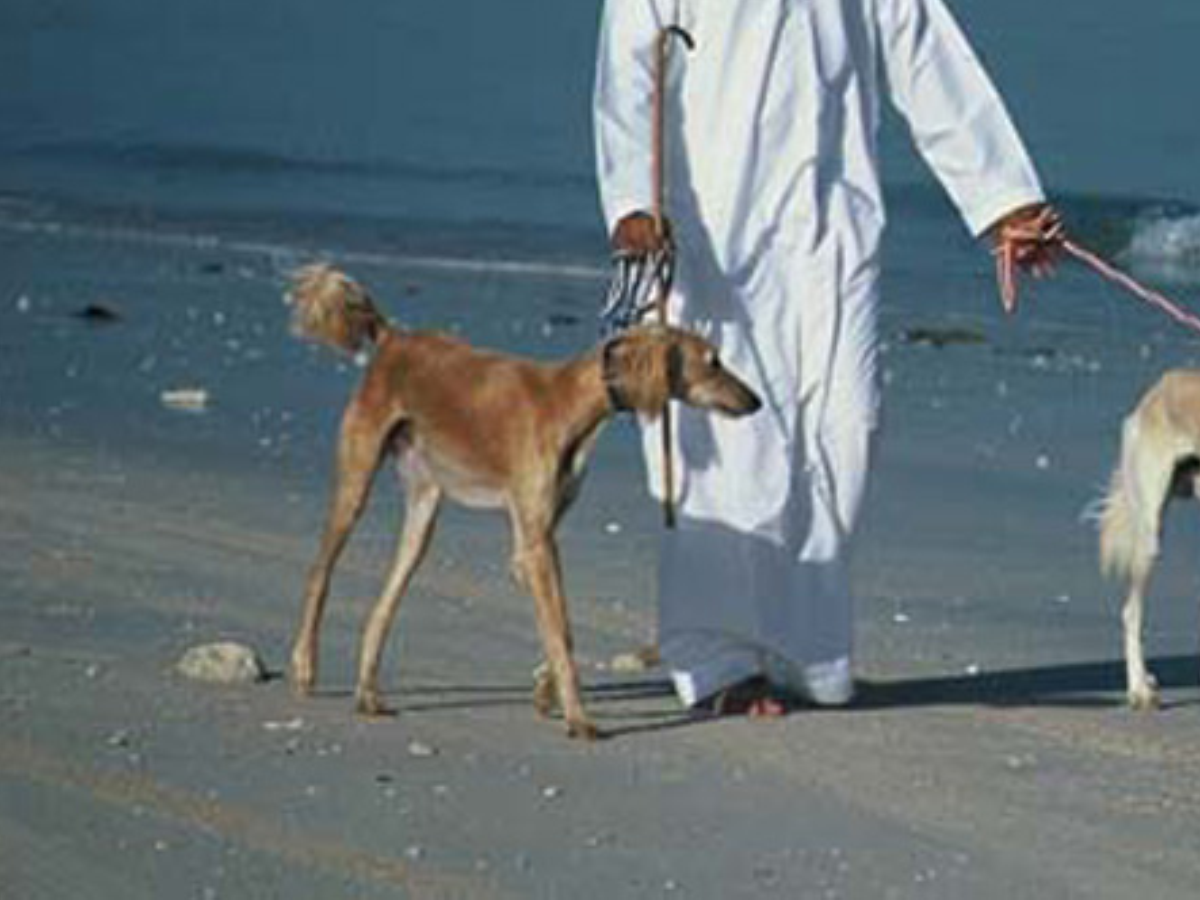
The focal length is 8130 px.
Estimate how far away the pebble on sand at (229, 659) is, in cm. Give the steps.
Endpoints: (175, 668), (266, 663)
Actual size: about 18.4 cm
Size in pixels = sqrt((266 - 175)^2 + (668 - 663)^2) = 91 px
Distance from the camera = focal length * actual size / size in pixels = 8130 * 18.4 / 91 = 1643.9 cm
